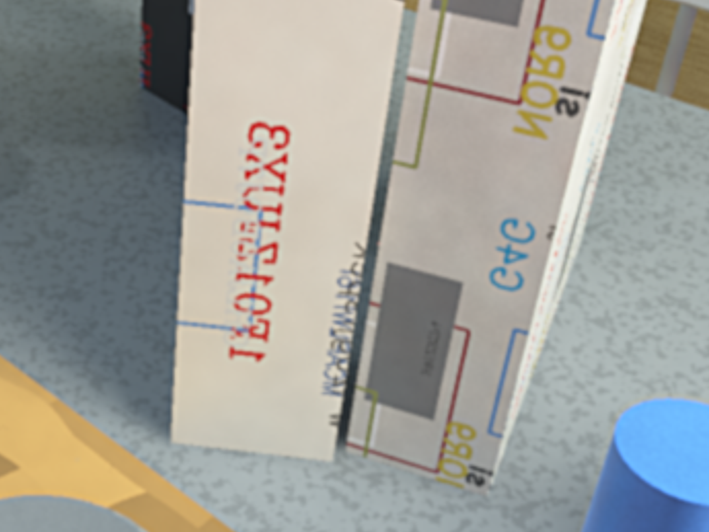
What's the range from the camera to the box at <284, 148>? 45.4 centimetres
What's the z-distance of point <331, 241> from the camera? 47.5 centimetres
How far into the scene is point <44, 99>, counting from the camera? 75.5 centimetres
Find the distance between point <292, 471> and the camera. 52.7 centimetres
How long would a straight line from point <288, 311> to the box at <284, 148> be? 6.8 centimetres
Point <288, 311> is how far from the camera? 49.2 centimetres
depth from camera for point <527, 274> 47.2 centimetres
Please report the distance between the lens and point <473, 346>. 49.4 centimetres
